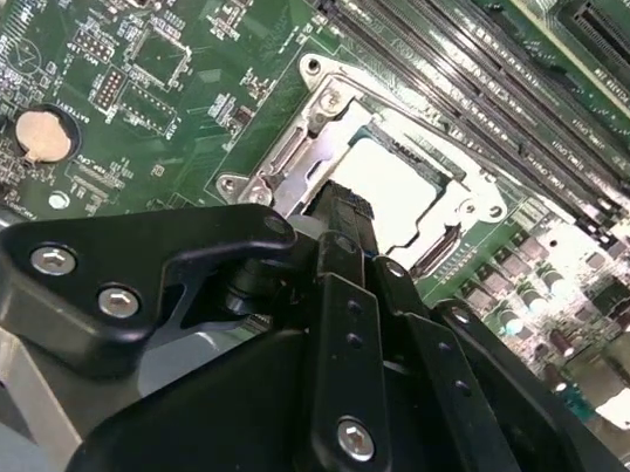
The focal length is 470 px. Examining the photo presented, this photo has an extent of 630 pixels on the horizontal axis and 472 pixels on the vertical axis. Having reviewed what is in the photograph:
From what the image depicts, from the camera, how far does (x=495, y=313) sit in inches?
8.58

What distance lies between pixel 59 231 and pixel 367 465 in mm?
62

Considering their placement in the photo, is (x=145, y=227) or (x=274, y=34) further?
(x=274, y=34)

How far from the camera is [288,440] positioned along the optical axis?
6.8 centimetres

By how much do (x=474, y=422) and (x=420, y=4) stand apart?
13.4 cm

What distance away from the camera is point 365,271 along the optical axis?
0.437 feet

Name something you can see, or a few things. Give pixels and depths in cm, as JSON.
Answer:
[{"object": "cpu", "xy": [395, 179], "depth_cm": 17.8}]

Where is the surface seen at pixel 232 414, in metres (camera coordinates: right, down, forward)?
(-0.012, 0.026, 0.067)

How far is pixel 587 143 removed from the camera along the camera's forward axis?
178 mm

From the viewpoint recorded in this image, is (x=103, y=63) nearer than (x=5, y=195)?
Yes

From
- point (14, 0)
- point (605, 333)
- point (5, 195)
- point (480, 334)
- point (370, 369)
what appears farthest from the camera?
point (605, 333)

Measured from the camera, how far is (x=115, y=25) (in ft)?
0.524

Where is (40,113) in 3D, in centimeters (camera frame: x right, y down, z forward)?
(-10.0, -4.5, 16.7)

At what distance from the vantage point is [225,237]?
0.332 ft

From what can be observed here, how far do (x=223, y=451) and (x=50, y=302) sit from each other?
0.033m

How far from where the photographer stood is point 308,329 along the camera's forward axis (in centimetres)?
9.2

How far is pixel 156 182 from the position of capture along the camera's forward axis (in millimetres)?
186

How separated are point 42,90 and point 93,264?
0.128 metres
